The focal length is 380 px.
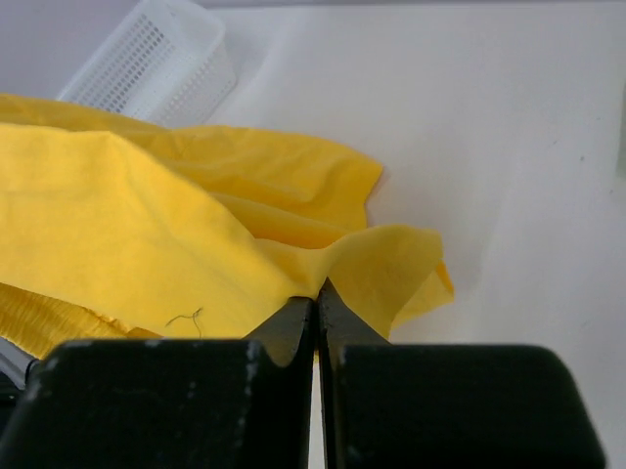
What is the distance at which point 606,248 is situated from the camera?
1.241 feet

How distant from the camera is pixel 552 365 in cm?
3.2

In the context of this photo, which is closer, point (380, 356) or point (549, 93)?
point (380, 356)

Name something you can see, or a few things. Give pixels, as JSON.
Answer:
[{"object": "white mesh basket", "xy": [157, 63]}, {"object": "cloth", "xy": [128, 235]}]

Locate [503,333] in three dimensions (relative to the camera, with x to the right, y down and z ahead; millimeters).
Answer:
(191, 99, 390)

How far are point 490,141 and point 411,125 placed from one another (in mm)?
102

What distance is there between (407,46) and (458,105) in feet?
0.433

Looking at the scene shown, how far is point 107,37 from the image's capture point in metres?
0.694

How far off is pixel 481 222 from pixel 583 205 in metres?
0.101

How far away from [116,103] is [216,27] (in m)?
0.285

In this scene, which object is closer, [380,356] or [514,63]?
[380,356]

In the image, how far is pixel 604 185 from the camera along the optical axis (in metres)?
0.396

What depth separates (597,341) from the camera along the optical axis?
0.358 metres

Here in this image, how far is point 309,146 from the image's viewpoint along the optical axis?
52.6 cm

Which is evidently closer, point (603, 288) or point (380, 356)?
point (380, 356)

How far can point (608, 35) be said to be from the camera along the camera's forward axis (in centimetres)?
44.2

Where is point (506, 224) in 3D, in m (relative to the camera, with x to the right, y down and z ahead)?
(0.209, -0.015, 0.422)

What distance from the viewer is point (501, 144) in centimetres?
45.1
